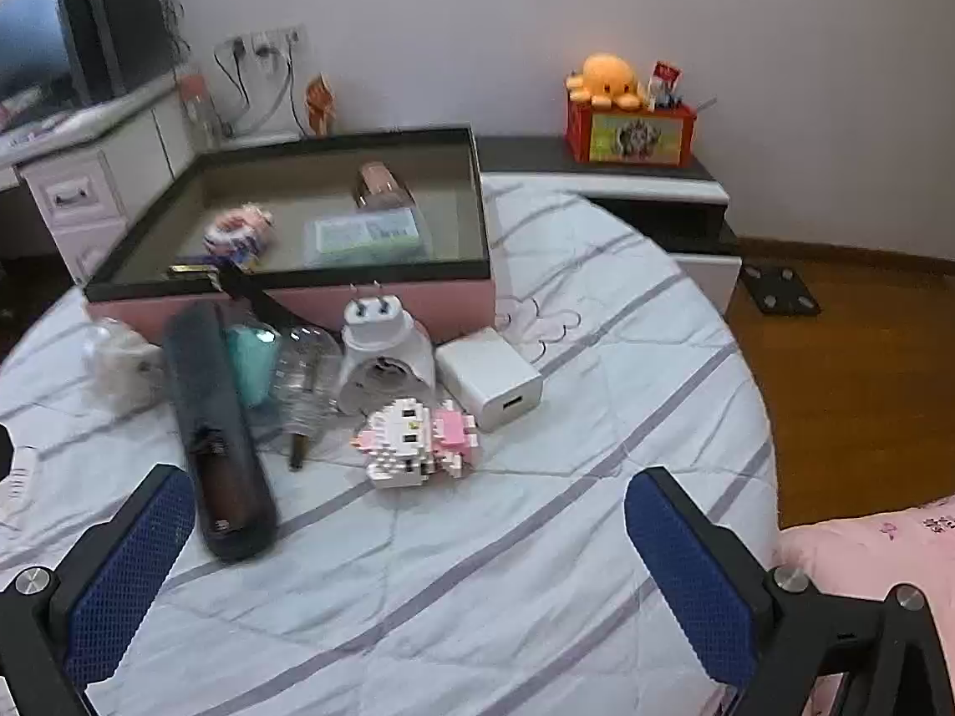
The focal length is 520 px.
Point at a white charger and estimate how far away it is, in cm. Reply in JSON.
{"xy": [489, 376], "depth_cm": 26.9}
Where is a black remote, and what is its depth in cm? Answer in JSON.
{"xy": [218, 429], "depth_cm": 24.2}
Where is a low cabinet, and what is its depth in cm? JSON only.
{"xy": [650, 186], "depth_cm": 114.1}
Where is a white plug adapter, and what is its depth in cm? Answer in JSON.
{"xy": [383, 352], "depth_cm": 26.6}
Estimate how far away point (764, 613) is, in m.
0.06
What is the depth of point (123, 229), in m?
1.14
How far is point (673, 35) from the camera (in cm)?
116.1
